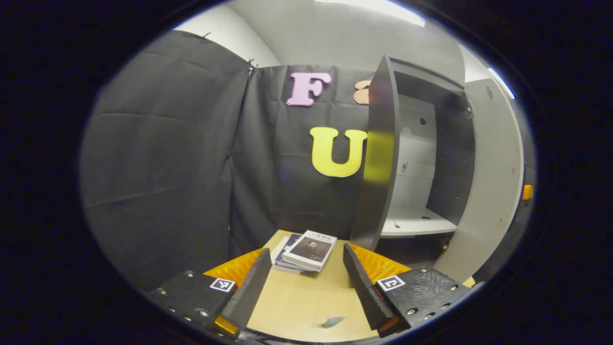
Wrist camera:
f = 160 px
Question: Tell me the distance from the camera to point (224, 247). Measure in millimetres. Just the number.
Answer: 804

Question: Looking at this photo, what's the depth of the cabinet at (379, 158) (millimetres)? Just the number.
Answer: 478

Question: Is point (209, 219) more remote from the camera than the bare white shelf at (413, 225)? (yes/no)
Answer: yes

